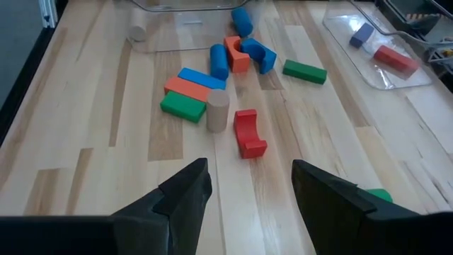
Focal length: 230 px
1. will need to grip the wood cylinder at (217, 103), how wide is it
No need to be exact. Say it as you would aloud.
Three centimetres
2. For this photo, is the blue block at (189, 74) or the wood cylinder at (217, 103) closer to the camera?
The wood cylinder
